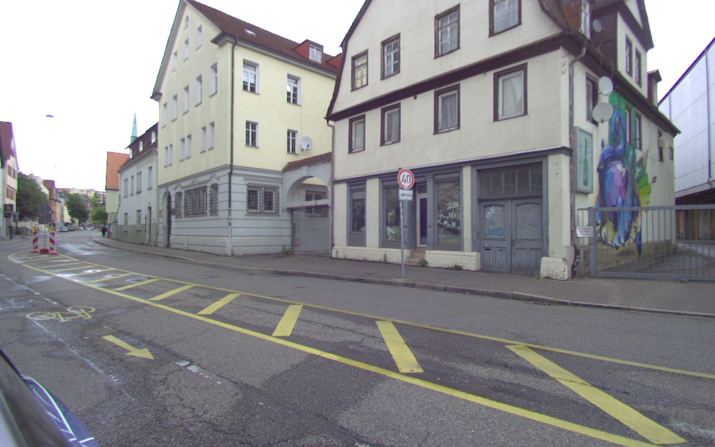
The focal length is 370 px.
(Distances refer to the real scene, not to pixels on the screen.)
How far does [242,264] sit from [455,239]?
29.2ft

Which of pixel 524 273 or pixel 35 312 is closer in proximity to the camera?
pixel 35 312

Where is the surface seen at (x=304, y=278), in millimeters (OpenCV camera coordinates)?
(-1700, 1704, 11827)

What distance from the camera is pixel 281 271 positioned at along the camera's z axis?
13323mm

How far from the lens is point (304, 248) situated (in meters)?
22.1

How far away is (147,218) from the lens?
29.5 meters

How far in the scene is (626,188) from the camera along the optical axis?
14.6 metres

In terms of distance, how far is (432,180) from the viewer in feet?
45.1

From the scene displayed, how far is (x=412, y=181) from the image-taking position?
1122 centimetres

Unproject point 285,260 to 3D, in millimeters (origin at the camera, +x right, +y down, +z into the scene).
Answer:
(-3316, 1665, 17126)

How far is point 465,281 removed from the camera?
10.5 m

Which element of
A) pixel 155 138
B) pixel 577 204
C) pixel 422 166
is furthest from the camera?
pixel 155 138

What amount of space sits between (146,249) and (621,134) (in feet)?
92.7

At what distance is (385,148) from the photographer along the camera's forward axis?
50.3 ft

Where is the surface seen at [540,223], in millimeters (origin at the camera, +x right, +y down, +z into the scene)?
(5485, -7, 11241)

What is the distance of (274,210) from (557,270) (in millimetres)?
14750

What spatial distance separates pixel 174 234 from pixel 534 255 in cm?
2218

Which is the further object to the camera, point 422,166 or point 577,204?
point 422,166

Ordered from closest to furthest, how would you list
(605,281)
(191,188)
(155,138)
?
(605,281), (191,188), (155,138)

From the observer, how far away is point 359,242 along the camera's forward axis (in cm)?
1636

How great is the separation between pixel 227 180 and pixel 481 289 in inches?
561

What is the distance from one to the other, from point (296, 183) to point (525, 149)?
40.3 feet

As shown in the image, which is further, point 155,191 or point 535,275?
point 155,191
